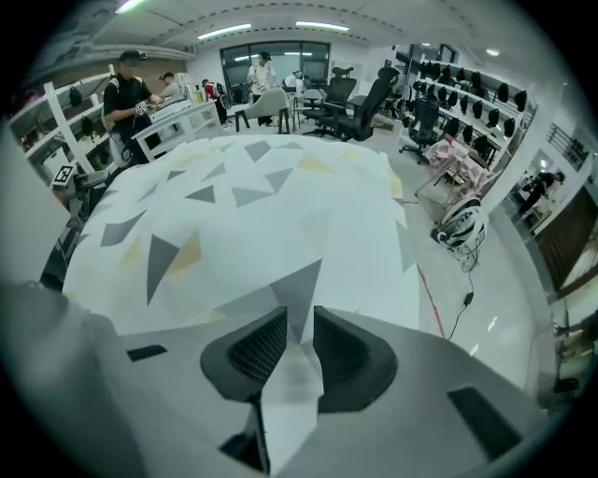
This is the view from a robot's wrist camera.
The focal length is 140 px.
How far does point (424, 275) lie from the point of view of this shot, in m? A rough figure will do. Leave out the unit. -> 0.79
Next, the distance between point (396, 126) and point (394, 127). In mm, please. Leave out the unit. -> 62
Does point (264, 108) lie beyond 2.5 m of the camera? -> no
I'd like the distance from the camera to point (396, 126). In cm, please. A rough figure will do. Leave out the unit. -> 286
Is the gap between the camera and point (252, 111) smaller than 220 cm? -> yes
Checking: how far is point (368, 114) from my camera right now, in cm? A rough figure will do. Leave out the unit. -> 106
